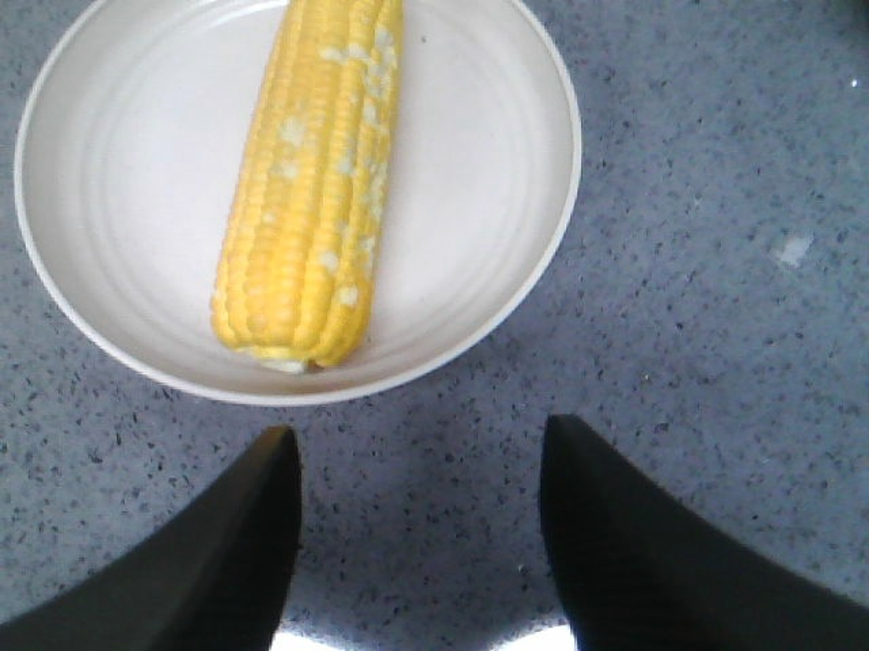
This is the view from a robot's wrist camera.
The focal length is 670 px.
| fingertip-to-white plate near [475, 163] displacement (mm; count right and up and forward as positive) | (24, 26, 150) |
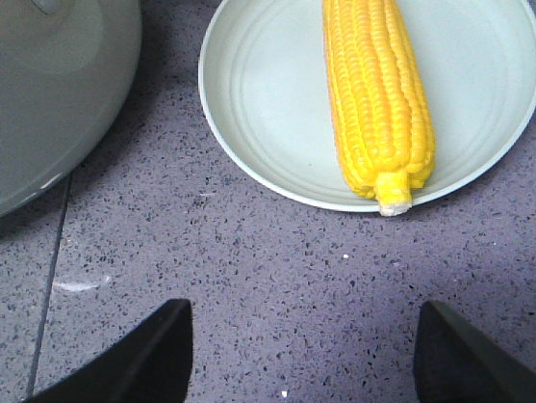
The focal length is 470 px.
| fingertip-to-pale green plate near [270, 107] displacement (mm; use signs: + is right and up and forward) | (-21, 29, 192) |
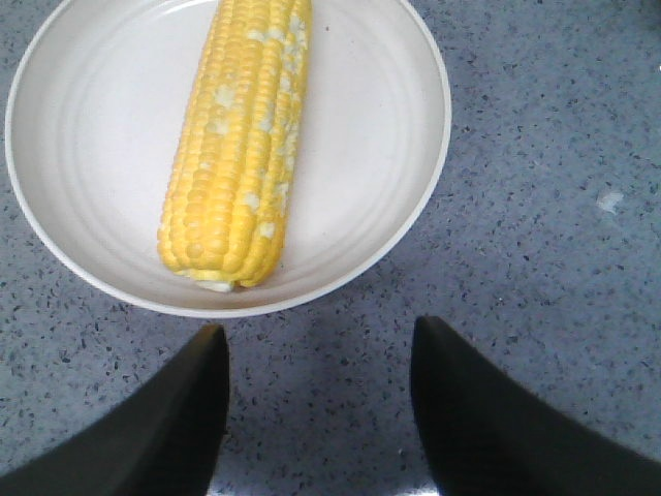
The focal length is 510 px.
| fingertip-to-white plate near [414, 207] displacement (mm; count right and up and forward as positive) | (40, 3, 93) |
